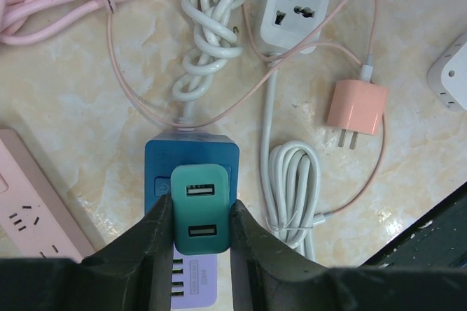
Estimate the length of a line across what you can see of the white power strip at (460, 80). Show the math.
Actual span ≈ 6.7 cm
Edge pixels: (460, 37), (460, 110)
Span in the image = 110 - 37 = 73 px
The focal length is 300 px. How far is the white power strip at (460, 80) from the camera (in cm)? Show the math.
Depth = focal length · actual span / span in the image = 300 · 6.7 / 73 = 27.5 cm
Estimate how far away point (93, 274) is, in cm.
4.1
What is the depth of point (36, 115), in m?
0.263
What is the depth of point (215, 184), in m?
0.134
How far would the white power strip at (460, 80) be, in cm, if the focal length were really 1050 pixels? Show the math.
Depth = focal length · actual span / span in the image = 1050 · 6.7 / 73 = 96.4 cm
